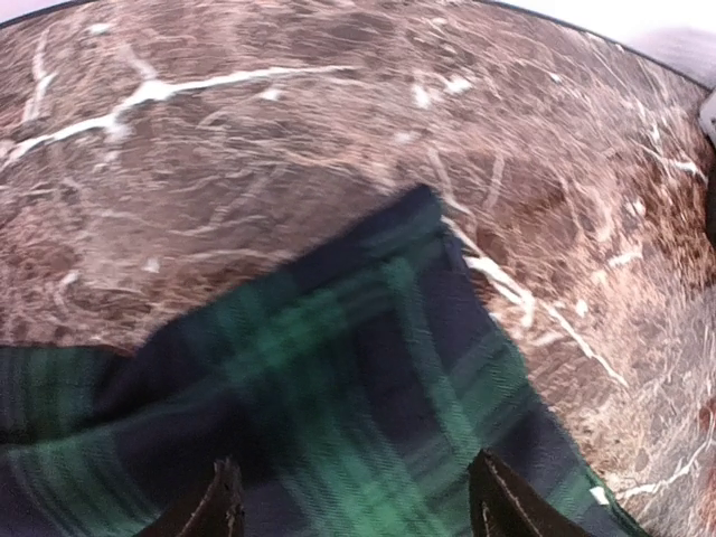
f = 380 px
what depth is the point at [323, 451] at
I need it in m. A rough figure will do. approximately 0.13 metres
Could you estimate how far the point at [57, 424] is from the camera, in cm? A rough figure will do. approximately 11 centimetres
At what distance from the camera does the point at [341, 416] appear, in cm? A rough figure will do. approximately 14 centimetres
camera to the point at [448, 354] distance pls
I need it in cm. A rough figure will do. approximately 15 centimetres
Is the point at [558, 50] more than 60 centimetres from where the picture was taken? nope
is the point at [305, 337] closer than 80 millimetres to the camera nope
